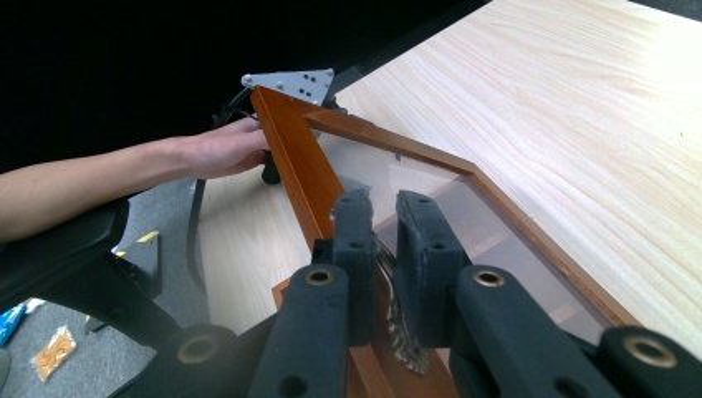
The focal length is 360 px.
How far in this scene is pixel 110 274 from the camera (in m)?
0.45

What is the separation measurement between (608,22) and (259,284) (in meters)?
0.50

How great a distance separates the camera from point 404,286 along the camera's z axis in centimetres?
9.4

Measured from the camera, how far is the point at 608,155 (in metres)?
0.33

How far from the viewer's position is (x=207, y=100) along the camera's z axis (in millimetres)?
677

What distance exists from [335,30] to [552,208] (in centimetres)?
53.0

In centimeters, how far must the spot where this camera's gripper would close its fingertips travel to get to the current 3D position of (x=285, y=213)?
33.0

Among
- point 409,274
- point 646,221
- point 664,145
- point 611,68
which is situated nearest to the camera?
point 409,274

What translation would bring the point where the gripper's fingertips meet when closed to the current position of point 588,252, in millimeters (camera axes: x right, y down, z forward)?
(181, 37, 173)

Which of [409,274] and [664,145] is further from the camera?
[664,145]

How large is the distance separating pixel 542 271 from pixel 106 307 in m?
0.52

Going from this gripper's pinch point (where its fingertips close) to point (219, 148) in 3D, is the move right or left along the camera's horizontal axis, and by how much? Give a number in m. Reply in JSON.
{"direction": "left", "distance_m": 0.145}

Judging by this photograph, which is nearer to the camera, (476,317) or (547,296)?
(476,317)

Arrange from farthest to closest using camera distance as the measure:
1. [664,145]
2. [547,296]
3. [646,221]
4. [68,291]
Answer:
[68,291] > [664,145] > [646,221] > [547,296]

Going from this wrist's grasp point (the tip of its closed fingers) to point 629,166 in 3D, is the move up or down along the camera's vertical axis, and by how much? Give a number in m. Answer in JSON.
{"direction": "up", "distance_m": 0.035}

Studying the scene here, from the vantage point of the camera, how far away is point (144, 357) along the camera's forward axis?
4.026ft

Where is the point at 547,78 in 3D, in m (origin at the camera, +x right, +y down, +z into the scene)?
(0.224, -0.136, 0.407)

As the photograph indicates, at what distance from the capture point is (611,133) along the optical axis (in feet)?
1.11

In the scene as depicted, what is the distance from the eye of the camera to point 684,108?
0.33 m

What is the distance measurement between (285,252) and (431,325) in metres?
0.32

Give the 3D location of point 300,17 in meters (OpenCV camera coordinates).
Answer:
(-0.090, -0.326, 0.647)

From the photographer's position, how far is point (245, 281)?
1.285 feet

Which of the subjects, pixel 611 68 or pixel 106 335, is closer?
pixel 611 68

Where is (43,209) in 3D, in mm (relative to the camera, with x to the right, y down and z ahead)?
(-326, 12, 380)

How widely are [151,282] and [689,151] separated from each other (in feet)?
5.25

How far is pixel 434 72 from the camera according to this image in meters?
0.49

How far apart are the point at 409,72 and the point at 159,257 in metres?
1.39
